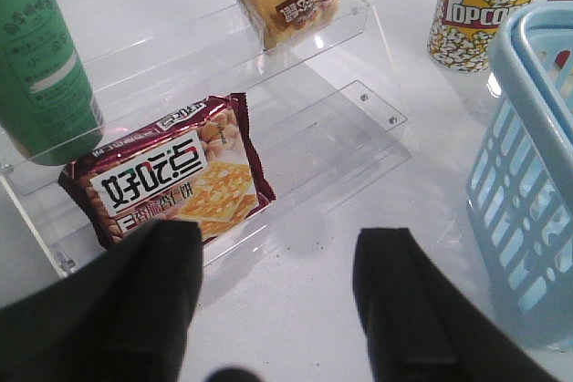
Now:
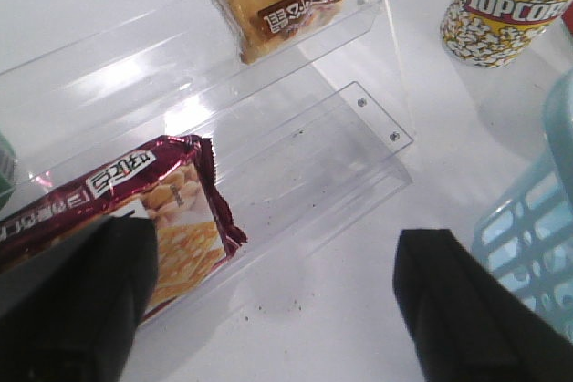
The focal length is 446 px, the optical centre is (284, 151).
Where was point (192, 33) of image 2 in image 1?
[225, 59]
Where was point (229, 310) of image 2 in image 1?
[263, 252]
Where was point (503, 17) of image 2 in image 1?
[473, 24]
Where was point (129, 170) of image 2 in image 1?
[187, 114]
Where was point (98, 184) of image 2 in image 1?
[165, 123]
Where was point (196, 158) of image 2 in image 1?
[235, 108]
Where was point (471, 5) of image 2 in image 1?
[447, 18]
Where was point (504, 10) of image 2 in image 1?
[472, 17]
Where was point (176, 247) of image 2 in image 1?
[221, 183]
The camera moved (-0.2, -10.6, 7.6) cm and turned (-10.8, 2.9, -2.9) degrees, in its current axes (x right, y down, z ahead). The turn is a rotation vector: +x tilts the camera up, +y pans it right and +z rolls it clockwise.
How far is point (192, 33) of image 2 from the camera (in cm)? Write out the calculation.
Same point in image 1: (225, 59)
Lens distortion: small
Without the rotation = (225, 59) rotated by (10.8, -2.9, 2.9) degrees = (205, -38)
Parallax in y = -38 - 33 = -71 px
Pixels from centre = -38 - 151 = -189 px
Depth = (focal length · move down - pixels from centre · move ahead) / parallax = (446 · (-10.6) - (-189) · 7.6) / (-71) = (-4727.6 - (-1436.4)) / (-71) = -3291.2 / (-71) = 46.4 cm
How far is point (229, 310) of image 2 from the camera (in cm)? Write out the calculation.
Same point in image 1: (263, 252)
Lens distortion: small
Without the rotation = (263, 252) rotated by (10.8, -2.9, 2.9) degrees = (238, 165)
Parallax in y = 165 - 310 = -145 px
Pixels from centre = 165 - 151 = 14 px
Depth = (focal length · move down - pixels from centre · move ahead) / parallax = (446 · (-10.6) - 14 · 7.6) / (-145) = (-4727.6 - 106.4) / (-145) = -4834 / (-145) = 33.3 cm
